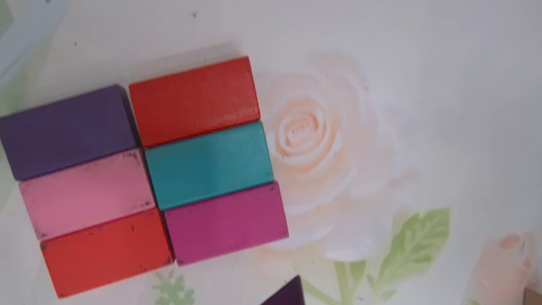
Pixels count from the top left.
gripper aperture needed for the magenta block at [231, 223]?
a) 2.8 cm
b) 1.5 cm
a) 2.8 cm
dist the long red block at [197, 102] to the magenta block at [231, 223]?
a) 2.8 cm
b) 6.0 cm
b) 6.0 cm
What is the maximum extent of the light blue rectangle?
a) 12.1 cm
b) 6.1 cm
c) 8.6 cm
d) 4.3 cm
b) 6.1 cm
